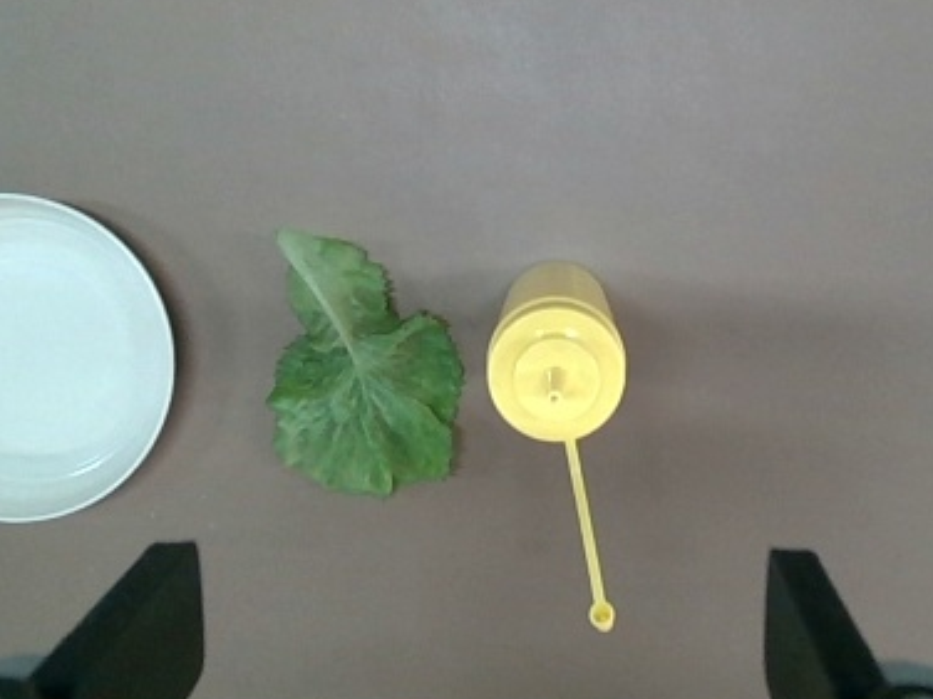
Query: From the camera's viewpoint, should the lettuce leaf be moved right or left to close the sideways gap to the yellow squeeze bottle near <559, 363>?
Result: right
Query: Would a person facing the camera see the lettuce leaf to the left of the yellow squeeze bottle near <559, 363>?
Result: no
